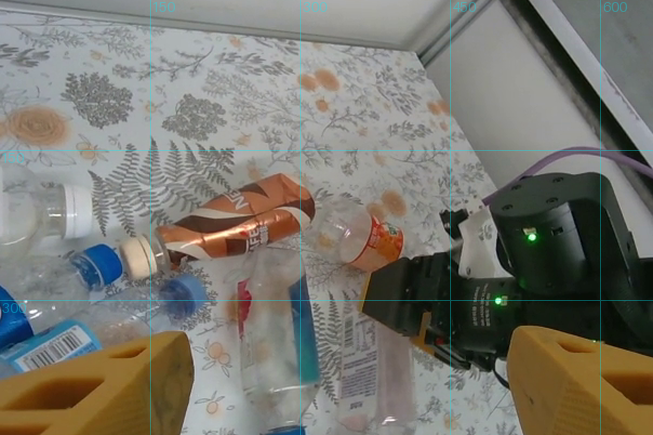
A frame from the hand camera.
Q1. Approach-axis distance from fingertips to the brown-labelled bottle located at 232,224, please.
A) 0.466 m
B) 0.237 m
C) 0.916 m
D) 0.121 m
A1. B)

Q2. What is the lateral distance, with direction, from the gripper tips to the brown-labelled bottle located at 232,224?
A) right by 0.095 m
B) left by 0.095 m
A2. B)

